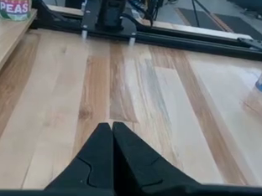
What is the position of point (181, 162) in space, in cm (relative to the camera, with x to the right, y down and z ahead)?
(5.7, 7.8, 34.5)

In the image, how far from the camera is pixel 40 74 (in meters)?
0.434

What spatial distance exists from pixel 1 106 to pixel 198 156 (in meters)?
0.265

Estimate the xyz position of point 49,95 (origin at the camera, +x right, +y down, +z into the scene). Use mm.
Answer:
(-121, -3, 392)

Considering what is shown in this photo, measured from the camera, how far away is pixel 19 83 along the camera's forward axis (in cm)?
40.0

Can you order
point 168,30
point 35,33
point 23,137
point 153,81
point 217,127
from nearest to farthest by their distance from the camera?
point 23,137
point 217,127
point 153,81
point 35,33
point 168,30

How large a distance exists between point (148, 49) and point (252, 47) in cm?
26.4

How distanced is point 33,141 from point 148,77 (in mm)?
260

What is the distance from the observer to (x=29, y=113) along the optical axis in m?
0.350

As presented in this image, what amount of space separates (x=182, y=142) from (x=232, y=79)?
9.71 inches

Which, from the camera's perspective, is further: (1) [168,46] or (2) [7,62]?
(1) [168,46]

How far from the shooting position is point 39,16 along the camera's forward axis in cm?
57.5

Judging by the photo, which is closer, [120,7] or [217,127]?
[217,127]

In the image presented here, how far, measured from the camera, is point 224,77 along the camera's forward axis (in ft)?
1.874

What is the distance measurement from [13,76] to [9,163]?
181 mm

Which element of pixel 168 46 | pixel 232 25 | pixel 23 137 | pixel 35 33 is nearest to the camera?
pixel 23 137

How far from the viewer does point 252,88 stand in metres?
0.557

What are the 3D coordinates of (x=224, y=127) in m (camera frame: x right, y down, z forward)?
(0.133, 0.043, 0.428)

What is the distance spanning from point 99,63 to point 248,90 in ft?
0.907

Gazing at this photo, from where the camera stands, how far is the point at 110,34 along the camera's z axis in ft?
1.969

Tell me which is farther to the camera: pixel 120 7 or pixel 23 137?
pixel 120 7

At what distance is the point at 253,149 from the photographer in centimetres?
40.1

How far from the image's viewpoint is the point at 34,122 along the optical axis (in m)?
0.339
